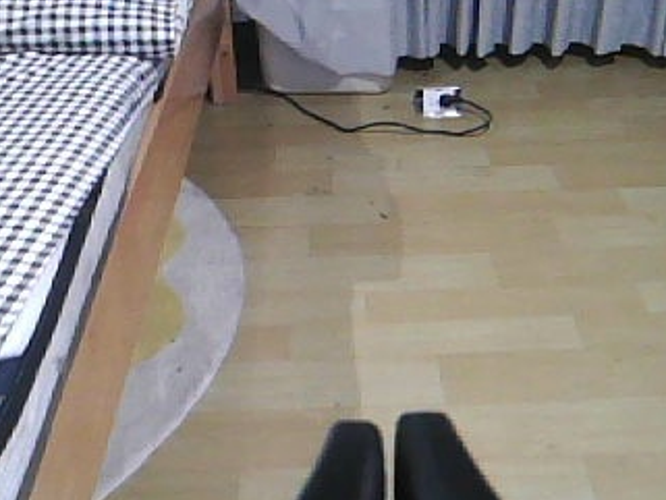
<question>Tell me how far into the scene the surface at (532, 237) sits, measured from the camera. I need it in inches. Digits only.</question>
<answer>79.4</answer>
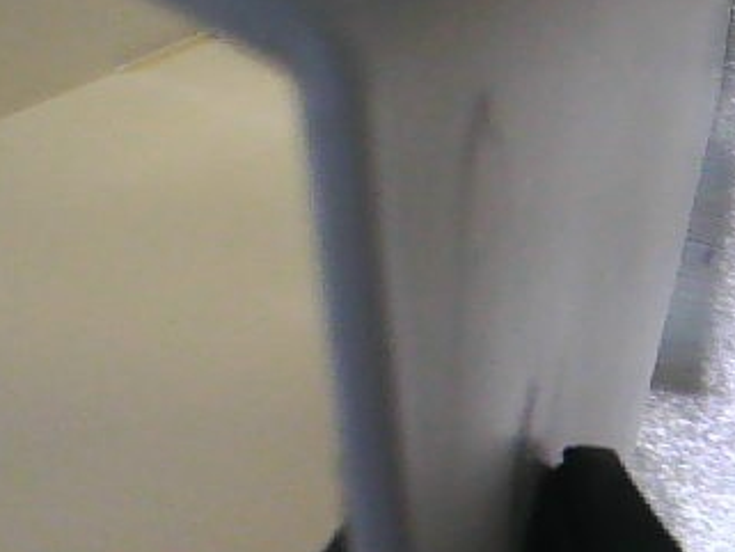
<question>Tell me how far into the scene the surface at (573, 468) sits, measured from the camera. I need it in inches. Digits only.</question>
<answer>4.3</answer>
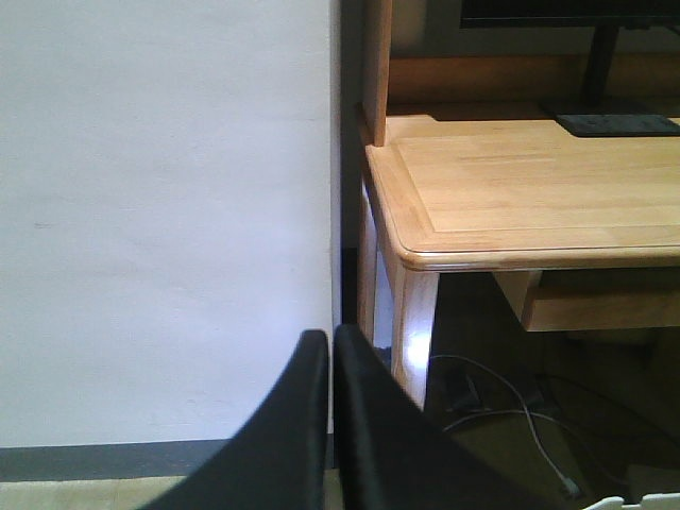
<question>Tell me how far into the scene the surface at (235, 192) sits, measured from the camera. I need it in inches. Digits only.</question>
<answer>31.5</answer>
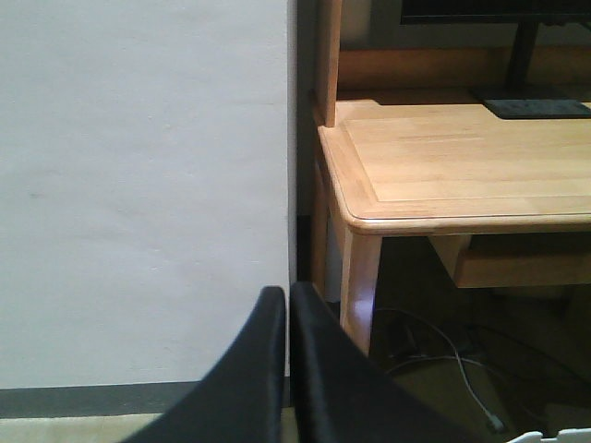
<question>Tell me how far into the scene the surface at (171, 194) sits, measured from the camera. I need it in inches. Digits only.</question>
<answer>32.5</answer>
